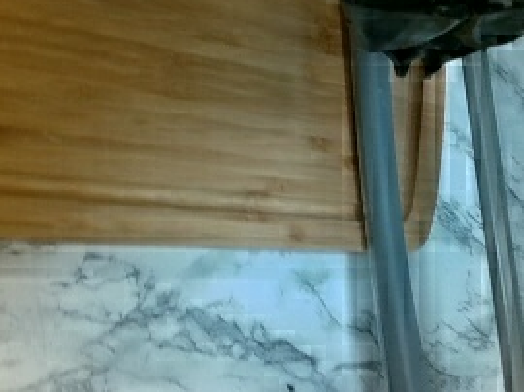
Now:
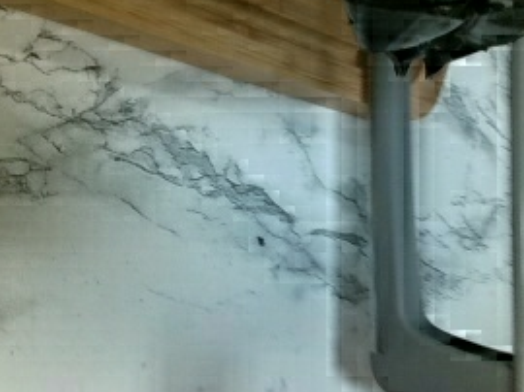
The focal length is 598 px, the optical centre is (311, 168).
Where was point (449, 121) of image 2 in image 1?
[445, 235]
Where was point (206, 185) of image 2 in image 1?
[238, 349]
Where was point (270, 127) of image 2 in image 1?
[286, 283]
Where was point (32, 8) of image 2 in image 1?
[77, 239]
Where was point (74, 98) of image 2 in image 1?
[120, 303]
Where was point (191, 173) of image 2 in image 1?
[223, 343]
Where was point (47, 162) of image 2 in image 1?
[104, 364]
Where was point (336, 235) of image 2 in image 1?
[356, 366]
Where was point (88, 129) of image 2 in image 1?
[134, 327]
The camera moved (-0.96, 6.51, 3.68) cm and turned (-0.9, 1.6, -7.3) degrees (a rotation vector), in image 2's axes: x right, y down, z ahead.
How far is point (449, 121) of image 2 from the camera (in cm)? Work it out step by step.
Match in image 1: (445, 235)
Lens distortion: small
Without the rotation = (445, 235) rotated by (0.9, -1.6, 7.3) degrees = (418, 240)
Parallax in y = 240 - 121 = 119 px
Pixels from centre = 240 - 168 = 72 px
Depth = (focal length · move down - pixels from centre · move ahead) / parallax = (598 · 6.51 - 72 · 3.68) / 119 = (3892.98 - 264.96) / 119 = 3628.02 / 119 = 30.5 cm
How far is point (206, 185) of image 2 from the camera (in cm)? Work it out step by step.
Match in image 1: (238, 349)
Lens distortion: small
Without the rotation = (238, 349) rotated by (0.9, -1.6, 7.3) degrees = (200, 328)
Parallax in y = 328 - 185 = 143 px
Pixels from centre = 328 - 168 = 160 px
Depth = (focal length · move down - pixels from centre · move ahead) / parallax = (598 · 6.51 - 160 · 3.68) / 143 = (3892.98 - 588.8) / 143 = 3304.18 / 143 = 23.1 cm
